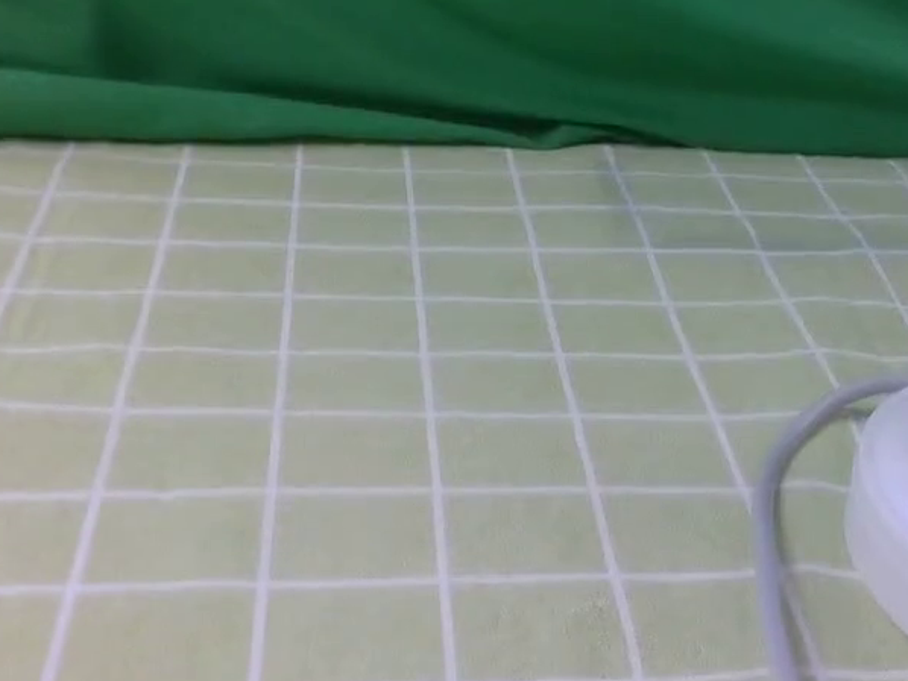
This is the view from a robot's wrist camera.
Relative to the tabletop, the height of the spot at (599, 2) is 71 mm.
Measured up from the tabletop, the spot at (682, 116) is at 18 mm.
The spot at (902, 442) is 30 mm above the tabletop.
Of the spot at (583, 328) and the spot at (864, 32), the spot at (864, 32) is higher.
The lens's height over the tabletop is 250 mm.
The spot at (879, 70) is 48 mm above the tabletop.
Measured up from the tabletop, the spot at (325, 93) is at 16 mm.
